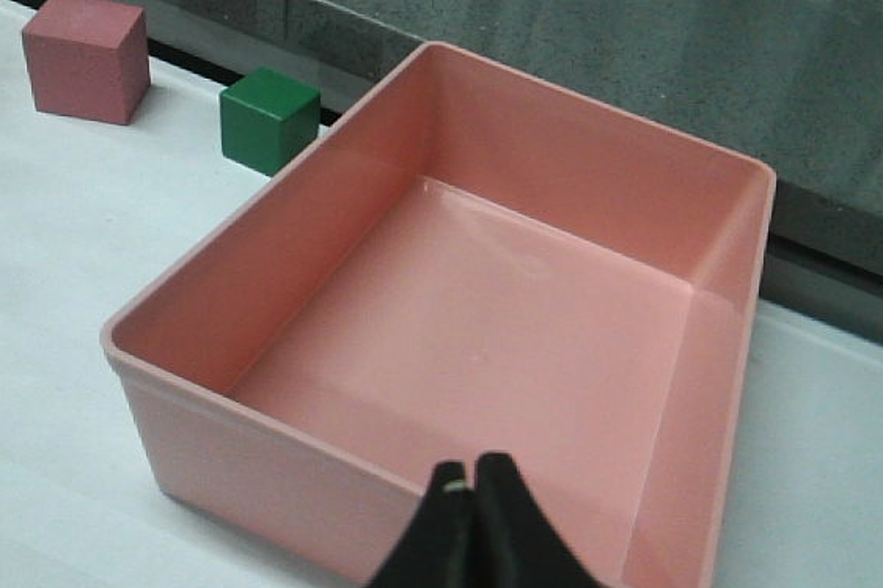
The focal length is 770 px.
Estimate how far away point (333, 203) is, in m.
0.444
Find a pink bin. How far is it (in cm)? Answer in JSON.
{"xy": [508, 264], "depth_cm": 52.1}
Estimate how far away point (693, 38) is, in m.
0.632
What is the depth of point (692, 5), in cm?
68.3
